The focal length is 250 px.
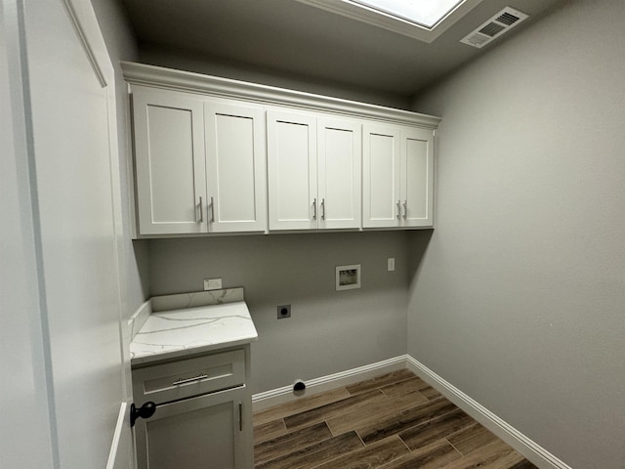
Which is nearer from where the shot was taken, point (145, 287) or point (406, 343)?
point (145, 287)

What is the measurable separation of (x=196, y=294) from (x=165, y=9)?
1.71m

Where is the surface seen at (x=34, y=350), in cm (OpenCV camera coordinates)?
(-31, 13, 28)

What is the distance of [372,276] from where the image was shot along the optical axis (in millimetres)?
2340

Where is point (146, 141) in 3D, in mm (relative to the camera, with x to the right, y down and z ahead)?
(-907, -511, 1366)

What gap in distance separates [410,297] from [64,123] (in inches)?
102

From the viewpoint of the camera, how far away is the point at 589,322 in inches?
51.0

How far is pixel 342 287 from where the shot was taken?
2.22 metres

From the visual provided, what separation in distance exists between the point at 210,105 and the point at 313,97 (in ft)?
2.19

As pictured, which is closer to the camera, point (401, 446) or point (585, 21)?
point (585, 21)

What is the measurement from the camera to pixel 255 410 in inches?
77.7

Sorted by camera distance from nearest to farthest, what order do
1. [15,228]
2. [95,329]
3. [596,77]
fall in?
[15,228]
[95,329]
[596,77]

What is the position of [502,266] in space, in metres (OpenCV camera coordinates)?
(1.28, 0.21, 1.68)

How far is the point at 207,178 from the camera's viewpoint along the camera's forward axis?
1482 mm

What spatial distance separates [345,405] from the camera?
6.67 ft

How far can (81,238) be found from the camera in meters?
0.45

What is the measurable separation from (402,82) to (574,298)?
1.95 meters

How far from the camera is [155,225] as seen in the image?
55.1 inches

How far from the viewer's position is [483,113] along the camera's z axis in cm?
175

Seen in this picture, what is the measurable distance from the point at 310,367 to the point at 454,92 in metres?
2.54

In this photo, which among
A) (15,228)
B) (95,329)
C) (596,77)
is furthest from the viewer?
(596,77)

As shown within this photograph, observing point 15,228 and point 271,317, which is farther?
point 271,317

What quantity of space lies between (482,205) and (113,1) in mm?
2436
